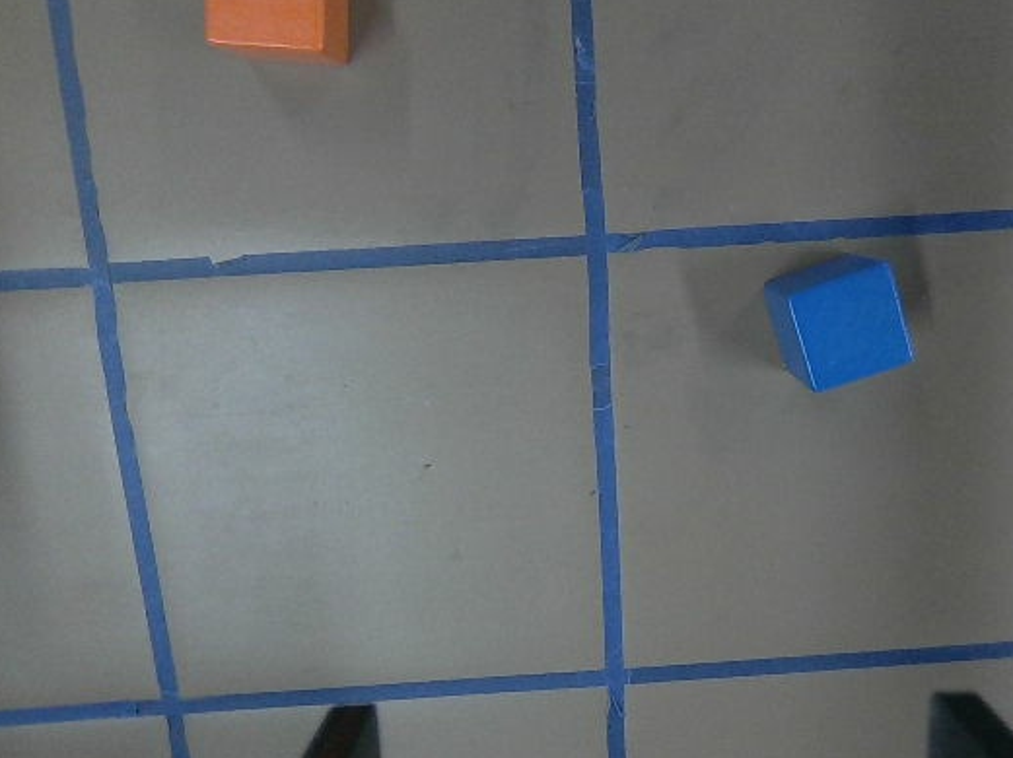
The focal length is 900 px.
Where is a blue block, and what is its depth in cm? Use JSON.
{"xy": [838, 319], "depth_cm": 41.3}
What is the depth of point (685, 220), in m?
0.451
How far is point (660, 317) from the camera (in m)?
0.462
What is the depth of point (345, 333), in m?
0.458
